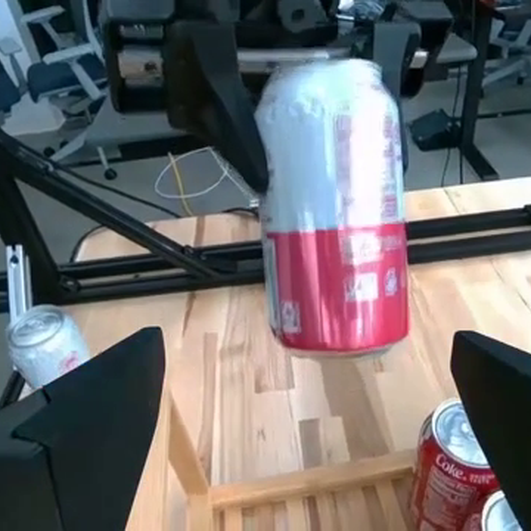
> In a nearest-first ordering of the silver lid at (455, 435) and the Spindrift can at (328, 109) by distance from the camera, would placing the Spindrift can at (328, 109) second be wrong or correct?
wrong
> Would moving the silver lid a bit to the right, as the camera sees it, bring it sideways closer to the pale can at (49, 351)?
no
> To stretch a string straight from the camera to one object, which needs the longer string, the Spindrift can at (328, 109) or the silver lid?
the silver lid
> Suppose someone exchanges the positions of the pale can at (49, 351) and the silver lid; where would the pale can at (49, 351) sit relative to the silver lid in the photo, left or right?
right
